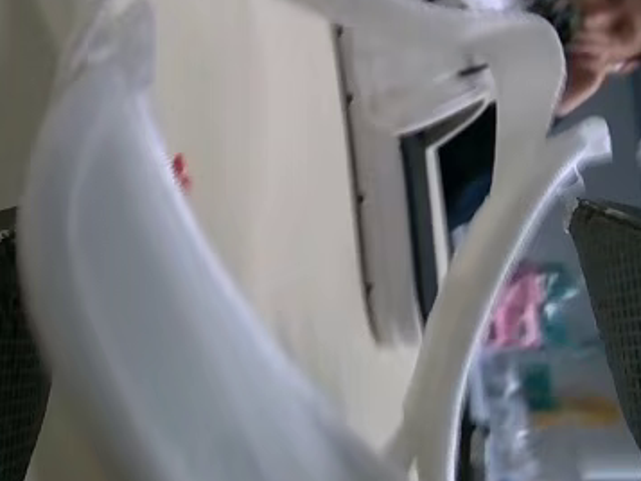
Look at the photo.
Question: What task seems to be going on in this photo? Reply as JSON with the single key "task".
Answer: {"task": "handling a white, curved, strap-like item"}

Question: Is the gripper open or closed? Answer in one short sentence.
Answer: The gripper is open.

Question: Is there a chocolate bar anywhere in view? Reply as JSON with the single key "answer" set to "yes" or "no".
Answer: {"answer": "no"}

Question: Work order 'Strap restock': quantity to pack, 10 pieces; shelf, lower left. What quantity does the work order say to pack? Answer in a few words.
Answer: 10 pieces

Question: the depth at the person near (622, 26)? Report lengths in millimeters. Leave out the unit.
Answer: 1046

